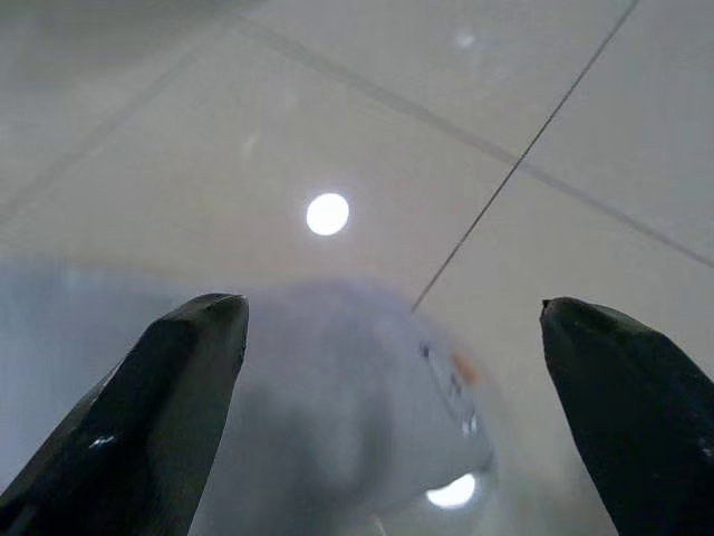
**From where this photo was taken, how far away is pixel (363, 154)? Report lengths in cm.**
62.2

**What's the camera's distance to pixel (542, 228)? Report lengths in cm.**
56.4

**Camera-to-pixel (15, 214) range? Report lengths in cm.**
62.5

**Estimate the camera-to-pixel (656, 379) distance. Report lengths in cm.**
6.7

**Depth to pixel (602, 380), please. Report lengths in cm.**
8.0

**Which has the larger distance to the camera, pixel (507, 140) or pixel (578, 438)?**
pixel (507, 140)

